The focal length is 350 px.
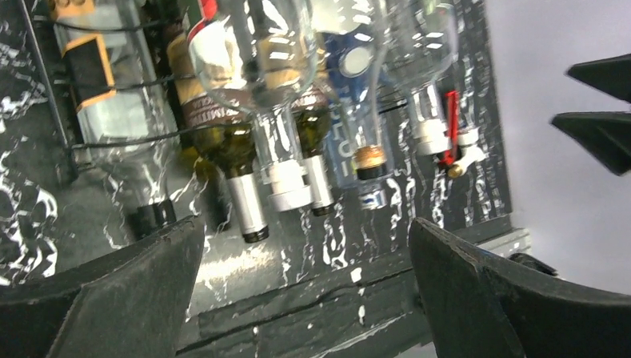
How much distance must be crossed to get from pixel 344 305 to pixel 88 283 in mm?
447

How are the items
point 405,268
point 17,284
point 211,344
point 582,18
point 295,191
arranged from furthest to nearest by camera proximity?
1. point 582,18
2. point 405,268
3. point 211,344
4. point 17,284
5. point 295,191

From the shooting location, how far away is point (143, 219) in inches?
11.45

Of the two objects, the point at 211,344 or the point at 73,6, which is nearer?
the point at 73,6

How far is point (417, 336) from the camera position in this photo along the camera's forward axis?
0.56 metres

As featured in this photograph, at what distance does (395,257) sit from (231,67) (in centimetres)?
42.0

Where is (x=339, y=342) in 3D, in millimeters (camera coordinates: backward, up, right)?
(-471, -224, 33)

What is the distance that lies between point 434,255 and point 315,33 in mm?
290

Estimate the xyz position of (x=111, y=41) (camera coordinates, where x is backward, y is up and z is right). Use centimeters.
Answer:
(-26.9, 10.9, -16.1)

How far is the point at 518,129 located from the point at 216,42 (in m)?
0.76

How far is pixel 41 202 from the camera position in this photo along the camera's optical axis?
0.970 ft

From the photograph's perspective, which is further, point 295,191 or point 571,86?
point 571,86

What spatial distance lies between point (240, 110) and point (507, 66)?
751mm

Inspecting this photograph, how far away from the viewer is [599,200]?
2.198ft

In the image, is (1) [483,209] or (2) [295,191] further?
(1) [483,209]

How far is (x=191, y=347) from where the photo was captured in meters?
0.37

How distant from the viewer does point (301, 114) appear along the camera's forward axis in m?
0.38

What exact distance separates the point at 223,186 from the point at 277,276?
0.13 meters

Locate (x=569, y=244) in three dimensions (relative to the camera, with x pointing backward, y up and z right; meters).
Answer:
(-0.719, -0.137, 0.528)

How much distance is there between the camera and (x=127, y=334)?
87 millimetres

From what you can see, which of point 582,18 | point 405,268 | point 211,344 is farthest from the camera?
point 582,18

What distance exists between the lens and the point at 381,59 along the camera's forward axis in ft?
1.08

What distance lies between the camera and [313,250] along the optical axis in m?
0.46
